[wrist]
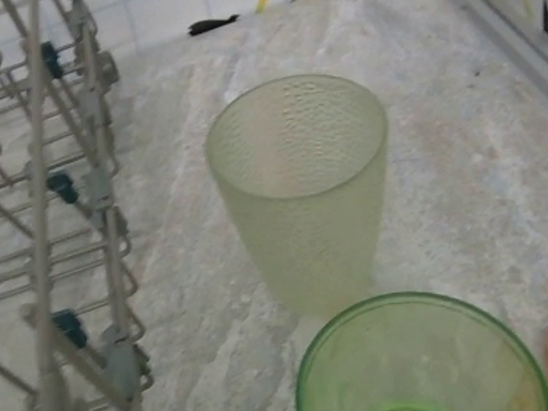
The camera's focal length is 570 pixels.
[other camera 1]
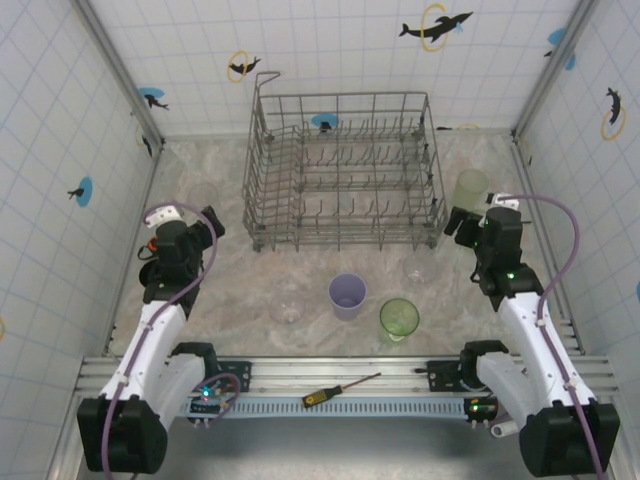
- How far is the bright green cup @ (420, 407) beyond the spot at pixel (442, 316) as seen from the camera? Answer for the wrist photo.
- I'd say 52mm.
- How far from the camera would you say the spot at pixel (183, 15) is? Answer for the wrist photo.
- 551mm.
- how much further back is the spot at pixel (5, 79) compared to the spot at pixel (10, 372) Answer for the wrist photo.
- Just about 191mm.
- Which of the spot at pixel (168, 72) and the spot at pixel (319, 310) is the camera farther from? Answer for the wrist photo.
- Looks like the spot at pixel (168, 72).
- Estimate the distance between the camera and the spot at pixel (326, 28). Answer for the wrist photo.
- Estimated at 501mm.
